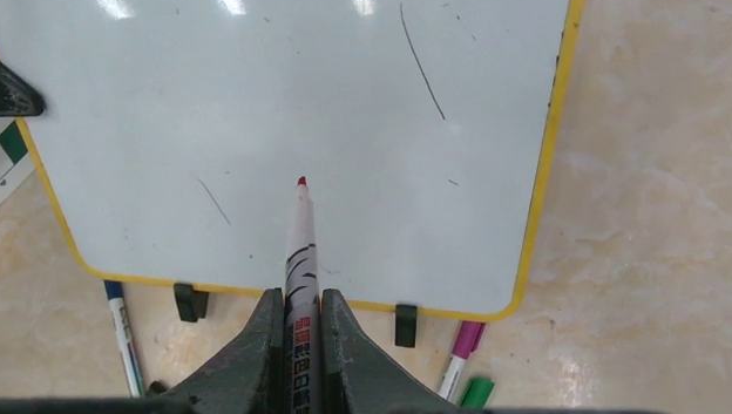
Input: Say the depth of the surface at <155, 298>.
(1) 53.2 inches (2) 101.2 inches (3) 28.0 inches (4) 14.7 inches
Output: (4)
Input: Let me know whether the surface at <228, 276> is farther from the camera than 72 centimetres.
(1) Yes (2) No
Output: (2)
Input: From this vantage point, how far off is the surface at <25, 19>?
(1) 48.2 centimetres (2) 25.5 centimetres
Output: (2)
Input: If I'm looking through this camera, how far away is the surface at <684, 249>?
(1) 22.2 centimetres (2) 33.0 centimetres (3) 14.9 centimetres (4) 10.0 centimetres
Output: (2)
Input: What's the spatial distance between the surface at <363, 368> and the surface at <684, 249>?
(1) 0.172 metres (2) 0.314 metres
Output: (2)
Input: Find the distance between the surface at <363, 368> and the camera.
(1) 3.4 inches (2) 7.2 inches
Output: (1)
